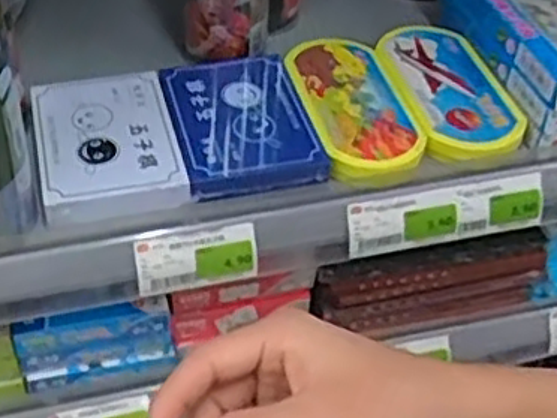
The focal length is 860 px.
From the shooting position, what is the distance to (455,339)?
757mm

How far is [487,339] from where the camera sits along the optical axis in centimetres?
76.6

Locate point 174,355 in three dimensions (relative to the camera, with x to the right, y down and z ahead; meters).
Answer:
(-0.082, 0.115, 0.678)

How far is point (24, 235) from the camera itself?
1.759 feet

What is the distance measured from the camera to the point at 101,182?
1.814ft

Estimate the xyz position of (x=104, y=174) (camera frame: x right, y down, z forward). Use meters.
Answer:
(-0.115, -0.023, 0.557)

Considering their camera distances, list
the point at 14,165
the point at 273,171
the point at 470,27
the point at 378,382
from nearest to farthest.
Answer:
the point at 378,382
the point at 14,165
the point at 273,171
the point at 470,27

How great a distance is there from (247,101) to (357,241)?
0.417 feet

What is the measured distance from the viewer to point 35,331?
0.614 meters

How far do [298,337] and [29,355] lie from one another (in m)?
0.360

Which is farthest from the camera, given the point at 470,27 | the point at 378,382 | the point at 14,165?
the point at 470,27

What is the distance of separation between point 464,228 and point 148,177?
22.7 centimetres

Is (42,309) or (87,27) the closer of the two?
(42,309)

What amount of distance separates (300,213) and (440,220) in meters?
0.103

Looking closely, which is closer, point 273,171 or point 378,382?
point 378,382

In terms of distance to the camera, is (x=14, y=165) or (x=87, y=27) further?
(x=87, y=27)

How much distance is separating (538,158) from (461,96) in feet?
0.223

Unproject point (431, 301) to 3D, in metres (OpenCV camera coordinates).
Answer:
(0.124, 0.074, 0.726)

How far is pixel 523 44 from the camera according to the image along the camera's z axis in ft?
2.024

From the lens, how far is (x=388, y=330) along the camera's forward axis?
73.1 centimetres

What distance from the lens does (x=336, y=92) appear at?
63.7 centimetres

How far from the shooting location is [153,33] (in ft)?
2.407

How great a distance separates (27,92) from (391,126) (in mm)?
264
